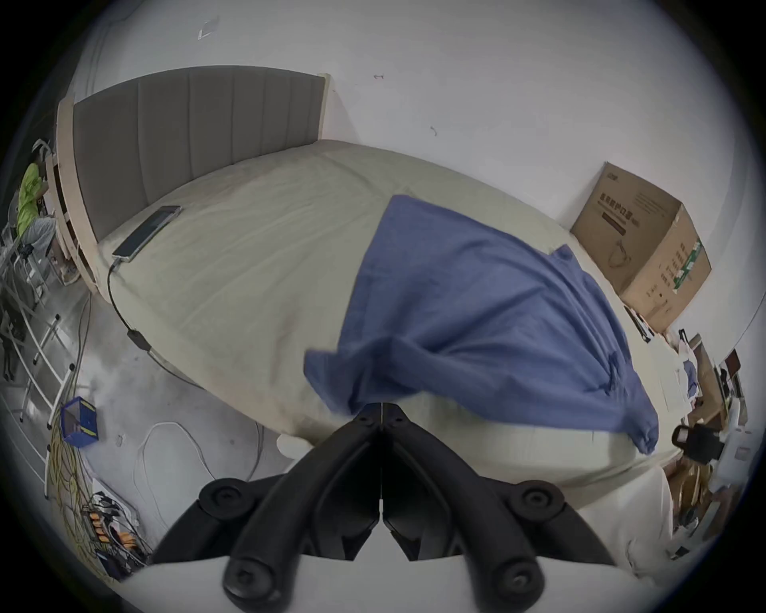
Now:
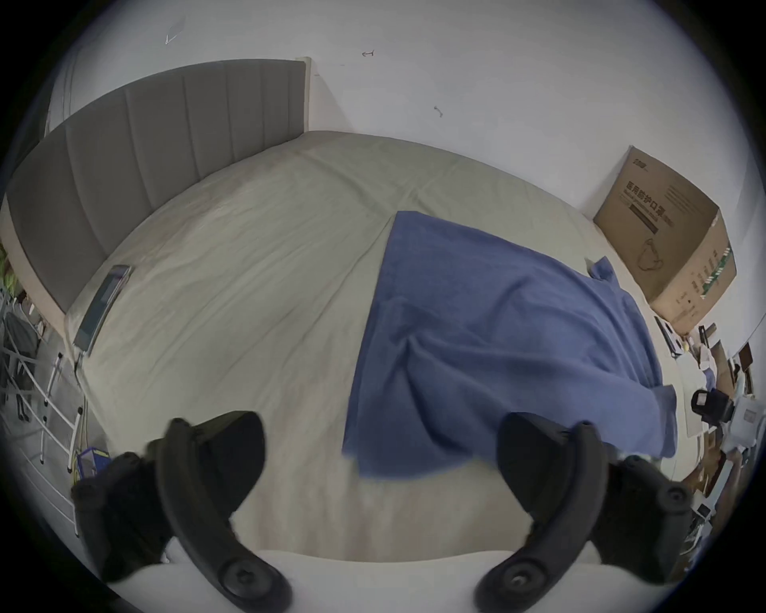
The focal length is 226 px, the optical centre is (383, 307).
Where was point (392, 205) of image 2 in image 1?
[390, 192]
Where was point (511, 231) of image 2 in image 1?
[482, 218]
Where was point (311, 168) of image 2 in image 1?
[328, 164]
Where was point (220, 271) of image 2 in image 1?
[266, 212]
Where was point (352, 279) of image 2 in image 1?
[362, 224]
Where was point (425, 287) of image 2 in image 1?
[411, 233]
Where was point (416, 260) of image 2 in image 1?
[406, 220]
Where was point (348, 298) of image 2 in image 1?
[360, 232]
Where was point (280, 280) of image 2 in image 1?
[313, 219]
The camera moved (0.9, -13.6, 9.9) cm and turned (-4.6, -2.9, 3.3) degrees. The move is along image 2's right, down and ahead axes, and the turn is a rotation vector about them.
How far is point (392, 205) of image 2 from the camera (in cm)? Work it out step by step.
In image 1: (390, 192)
Lens distortion: too large to triangulate
Depth ≈ 37.5 cm
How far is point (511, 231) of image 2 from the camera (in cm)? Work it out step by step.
In image 1: (482, 218)
Lens distortion: too large to triangulate
Depth ≈ 40.1 cm
